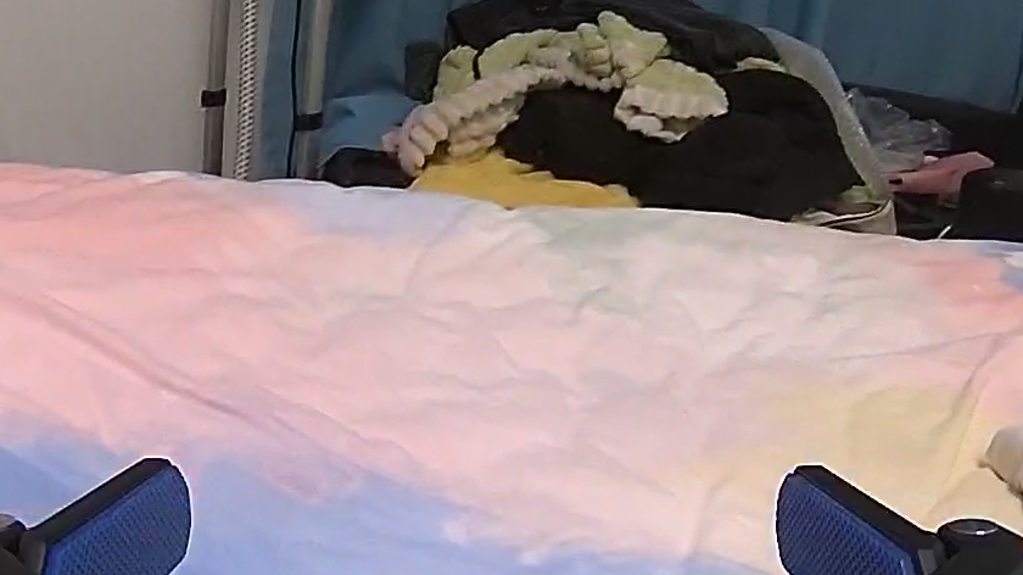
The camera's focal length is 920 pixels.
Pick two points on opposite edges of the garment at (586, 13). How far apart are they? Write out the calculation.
Real span ≈ 52.4 cm
Edges: (477, 1), (764, 34)
Span in pixels = sqrt((764 - 477)^2 + (34 - 1)^2) = 289 px
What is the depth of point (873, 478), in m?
0.437
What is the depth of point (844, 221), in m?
1.324
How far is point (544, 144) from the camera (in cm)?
137.1
